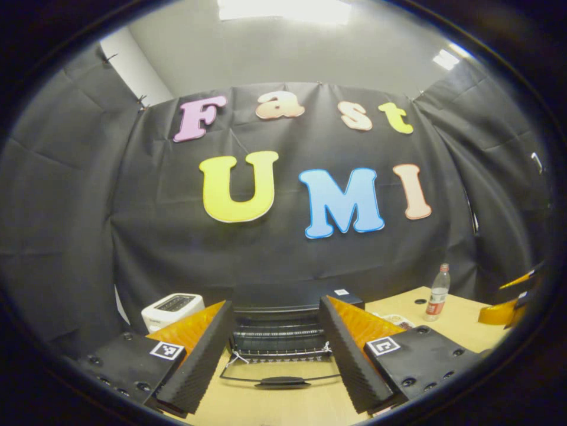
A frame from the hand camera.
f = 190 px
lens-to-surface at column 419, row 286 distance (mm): 690
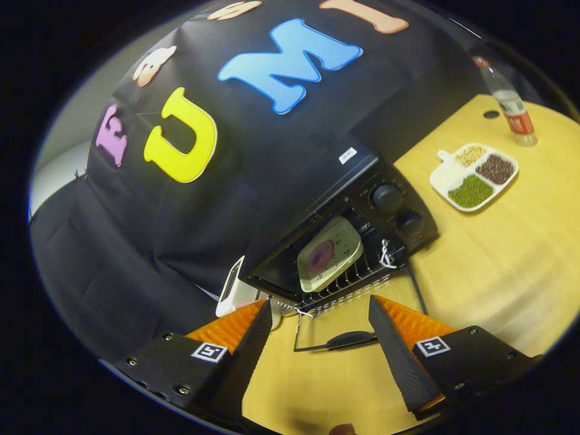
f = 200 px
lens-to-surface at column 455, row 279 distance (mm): 178
